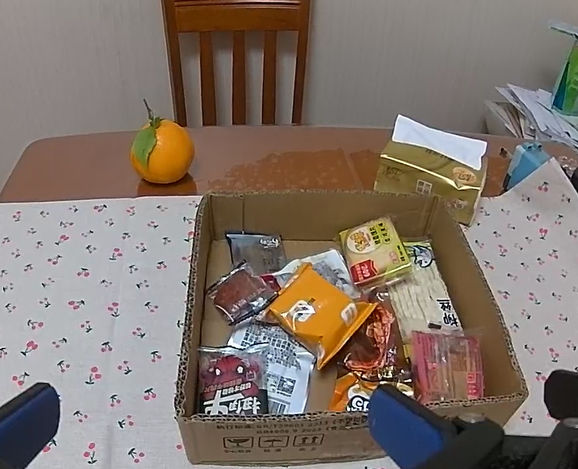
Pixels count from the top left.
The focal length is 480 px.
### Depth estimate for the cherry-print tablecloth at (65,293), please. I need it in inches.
17.4 in.

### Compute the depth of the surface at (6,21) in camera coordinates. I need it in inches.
42.5 in.

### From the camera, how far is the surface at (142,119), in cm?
135.9 cm.

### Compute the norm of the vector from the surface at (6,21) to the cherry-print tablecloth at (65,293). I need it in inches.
42.2 in.

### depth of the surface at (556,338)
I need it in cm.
44.8 cm.

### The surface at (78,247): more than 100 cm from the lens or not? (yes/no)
No.

